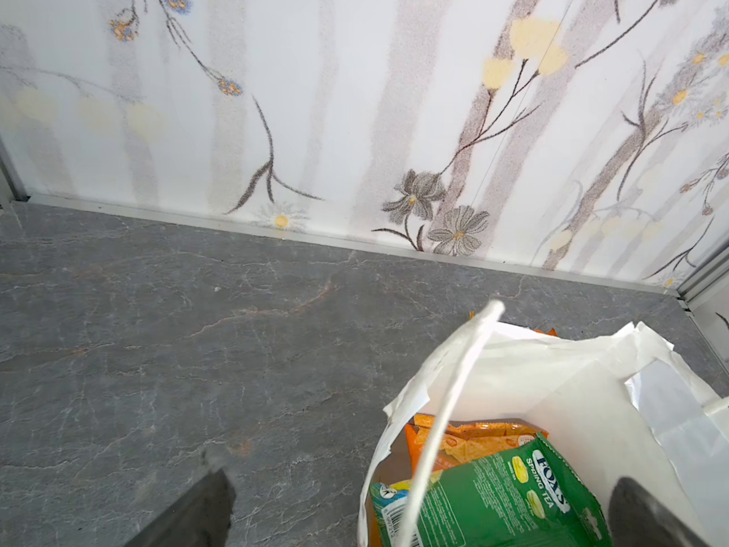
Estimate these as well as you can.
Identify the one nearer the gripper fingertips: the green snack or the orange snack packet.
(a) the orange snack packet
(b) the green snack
b
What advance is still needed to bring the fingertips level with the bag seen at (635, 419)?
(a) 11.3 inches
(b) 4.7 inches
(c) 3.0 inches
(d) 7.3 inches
b
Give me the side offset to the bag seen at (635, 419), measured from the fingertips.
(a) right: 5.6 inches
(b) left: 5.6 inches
a
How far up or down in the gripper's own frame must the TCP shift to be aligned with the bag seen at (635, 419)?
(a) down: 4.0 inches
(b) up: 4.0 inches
a
